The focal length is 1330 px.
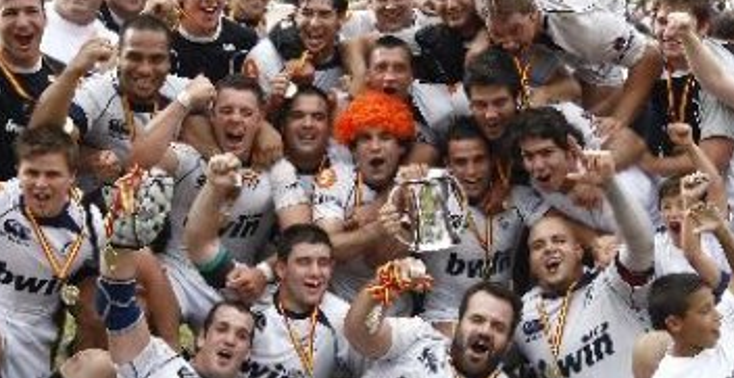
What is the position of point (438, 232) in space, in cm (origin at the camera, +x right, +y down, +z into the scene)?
(30, 18, 562)

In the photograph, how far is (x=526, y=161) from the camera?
231 inches

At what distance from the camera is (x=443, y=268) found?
20.4ft

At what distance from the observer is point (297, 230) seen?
5.61 m

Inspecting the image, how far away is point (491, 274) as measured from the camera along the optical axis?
20.3 ft

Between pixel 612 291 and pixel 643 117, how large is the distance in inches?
43.4

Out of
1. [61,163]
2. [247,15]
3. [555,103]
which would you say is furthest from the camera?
[247,15]

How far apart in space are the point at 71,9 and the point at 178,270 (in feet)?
4.90

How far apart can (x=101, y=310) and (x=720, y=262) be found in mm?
2768

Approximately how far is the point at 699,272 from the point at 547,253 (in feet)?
2.19

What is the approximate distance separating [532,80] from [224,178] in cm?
175

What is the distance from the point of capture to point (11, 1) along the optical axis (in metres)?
5.80

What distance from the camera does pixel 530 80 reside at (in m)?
6.37

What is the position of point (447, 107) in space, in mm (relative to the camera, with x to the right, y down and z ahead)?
(391, -395, 6473)

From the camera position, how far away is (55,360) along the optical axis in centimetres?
680

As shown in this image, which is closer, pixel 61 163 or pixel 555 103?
pixel 61 163

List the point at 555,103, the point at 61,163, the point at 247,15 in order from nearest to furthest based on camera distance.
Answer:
the point at 61,163 < the point at 555,103 < the point at 247,15

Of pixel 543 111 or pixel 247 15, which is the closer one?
pixel 543 111

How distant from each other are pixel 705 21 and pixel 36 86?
3261 millimetres

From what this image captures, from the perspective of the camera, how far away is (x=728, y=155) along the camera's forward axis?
6.54 meters

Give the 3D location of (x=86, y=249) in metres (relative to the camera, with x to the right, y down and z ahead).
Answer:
(-1.16, 0.25, 5.61)

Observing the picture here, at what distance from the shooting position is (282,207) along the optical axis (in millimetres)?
6148

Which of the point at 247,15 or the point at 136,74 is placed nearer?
the point at 136,74
